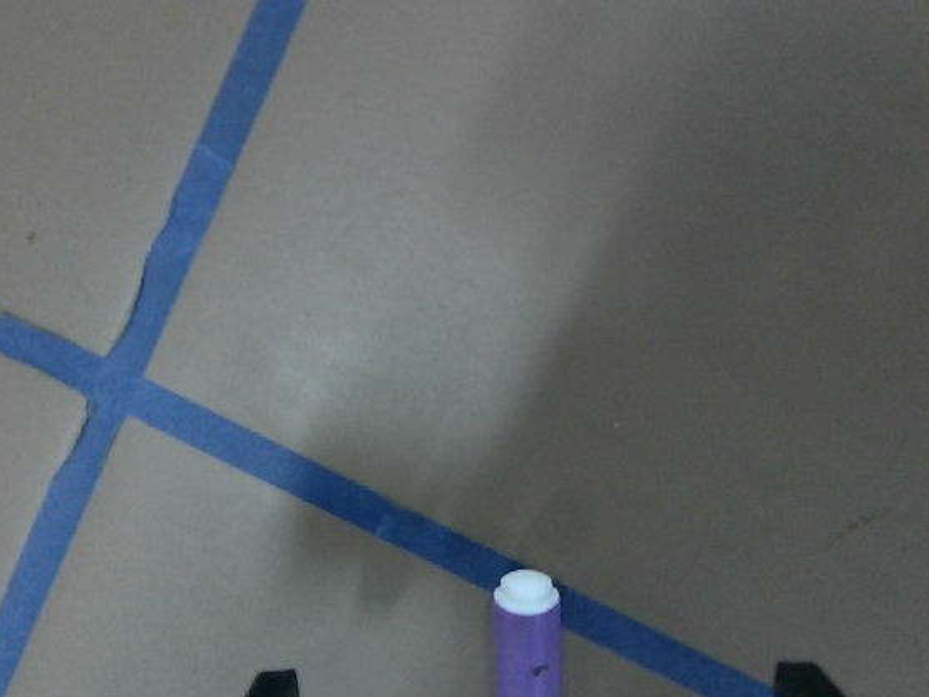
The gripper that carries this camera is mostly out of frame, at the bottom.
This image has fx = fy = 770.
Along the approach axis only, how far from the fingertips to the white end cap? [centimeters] 2.2
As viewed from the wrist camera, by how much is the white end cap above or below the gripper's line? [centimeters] up: 1.1
